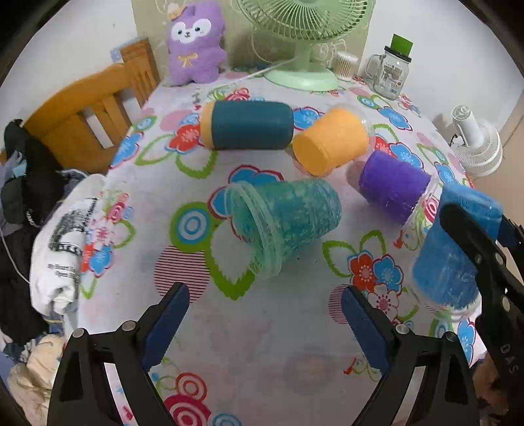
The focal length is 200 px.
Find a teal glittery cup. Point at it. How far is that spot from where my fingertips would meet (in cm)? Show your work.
Where the fingertips would meet: pixel (263, 280), depth ≈ 13.1 cm
Teal glittery cup: pixel (277, 218), depth ≈ 13.0 cm
Ahead = object depth − fingertip depth = 13.0 − 13.1 = -0.1 cm
Right of the fingertips ≈ 0.9 cm
Down from the fingertips ≈ -4.1 cm
Total distance = √(ahead² + right² + down²) = √((-0.1)² + 0.9² + (-4.1)²) = 4.2 cm
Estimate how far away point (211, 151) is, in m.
0.247
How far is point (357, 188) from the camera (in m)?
0.226
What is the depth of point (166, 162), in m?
0.240
